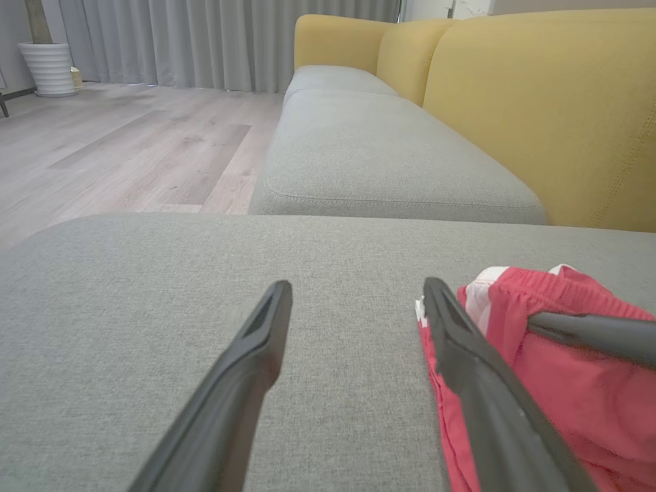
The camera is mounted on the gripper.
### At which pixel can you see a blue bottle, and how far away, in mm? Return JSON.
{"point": null, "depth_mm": null}

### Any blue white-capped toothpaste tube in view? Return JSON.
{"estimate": false}

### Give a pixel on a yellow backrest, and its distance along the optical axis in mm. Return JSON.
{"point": [600, 116], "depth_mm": 545}

